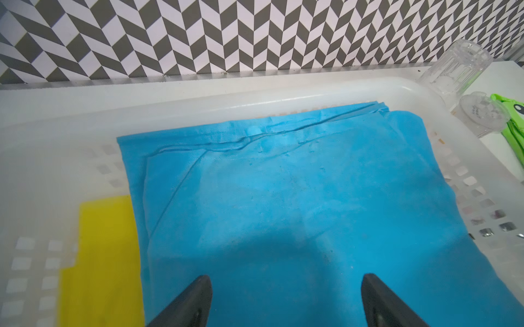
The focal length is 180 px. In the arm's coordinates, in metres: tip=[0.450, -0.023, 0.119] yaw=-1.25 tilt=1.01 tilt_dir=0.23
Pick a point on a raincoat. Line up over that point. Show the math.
Raincoat: pixel (298, 198)
Spot straight below the gripper: (265, 275)
Error right in the image ≈ 0.025 m
Error up in the image ≈ 0.050 m
Image right, in the arm's axes = (cos(yaw), sin(yaw)) = (cos(-1.25), sin(-1.25)) = (0.315, -0.949)
Image up, in the arm's axes = (-sin(yaw), cos(yaw)) = (0.949, 0.315)
Move = error right · image right + error up · image up = 0.025 · (0.315, -0.949) + 0.050 · (0.949, 0.315) = (0.055, -0.008) m
Goal = tip + move = (0.450, -0.023) + (0.055, -0.008) = (0.505, -0.031) m
Distance to move = √(0.055² + (-0.008)²) = 0.056 m
Already lined up (within 0.02 m)? 0.056 ≥ 0.02, so no
